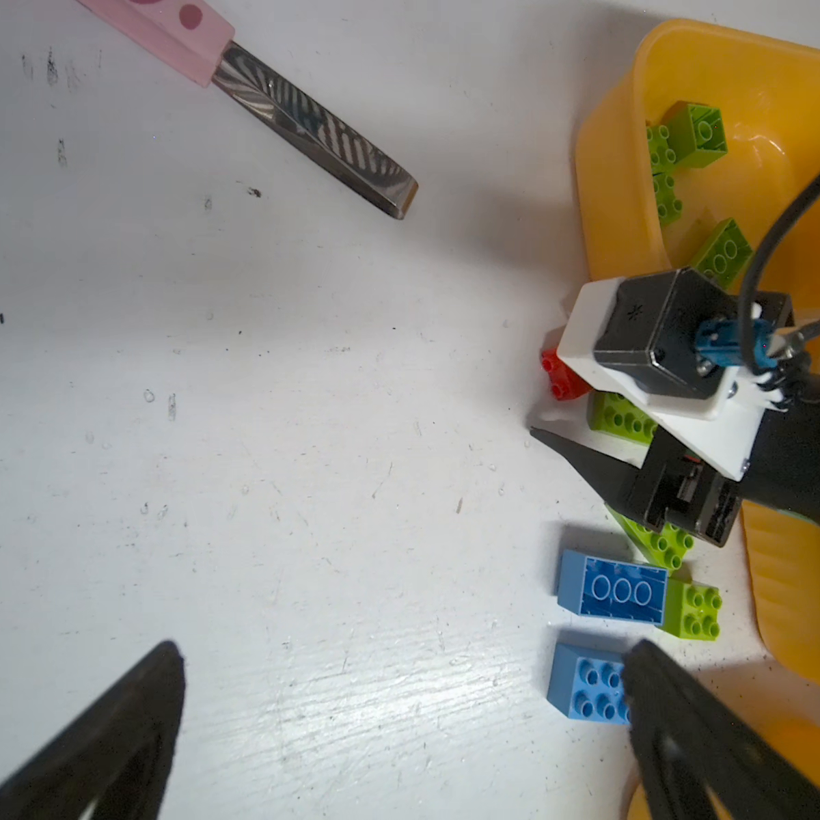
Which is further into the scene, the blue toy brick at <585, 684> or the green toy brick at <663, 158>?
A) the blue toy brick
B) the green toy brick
B)
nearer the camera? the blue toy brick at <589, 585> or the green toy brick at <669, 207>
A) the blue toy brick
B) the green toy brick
A)
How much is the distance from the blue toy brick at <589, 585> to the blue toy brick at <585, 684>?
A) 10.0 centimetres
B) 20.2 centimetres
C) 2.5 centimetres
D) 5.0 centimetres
D)
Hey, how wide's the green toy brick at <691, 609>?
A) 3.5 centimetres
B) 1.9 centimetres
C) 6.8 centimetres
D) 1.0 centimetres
A)
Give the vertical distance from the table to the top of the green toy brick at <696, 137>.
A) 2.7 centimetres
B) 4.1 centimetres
A)
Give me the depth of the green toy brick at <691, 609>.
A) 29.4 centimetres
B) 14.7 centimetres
A)
